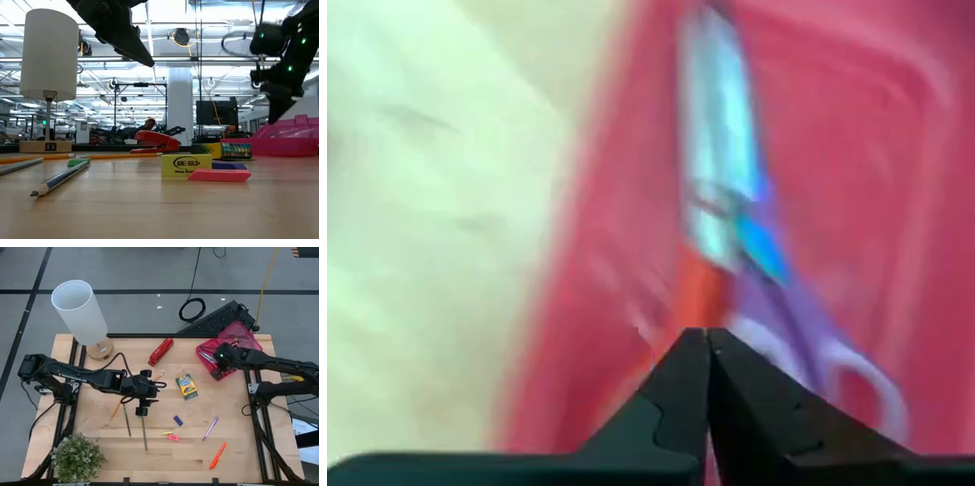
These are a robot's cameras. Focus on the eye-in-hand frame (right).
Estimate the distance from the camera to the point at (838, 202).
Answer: 7.8 inches
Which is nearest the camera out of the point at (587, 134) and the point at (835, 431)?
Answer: the point at (835, 431)
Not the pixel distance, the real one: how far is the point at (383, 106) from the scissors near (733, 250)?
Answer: 5.3 inches
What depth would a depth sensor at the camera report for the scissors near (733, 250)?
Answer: 7.1 inches
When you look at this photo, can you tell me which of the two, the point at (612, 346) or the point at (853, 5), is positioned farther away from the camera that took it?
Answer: the point at (853, 5)
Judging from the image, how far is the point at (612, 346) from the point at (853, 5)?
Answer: 6.6 inches
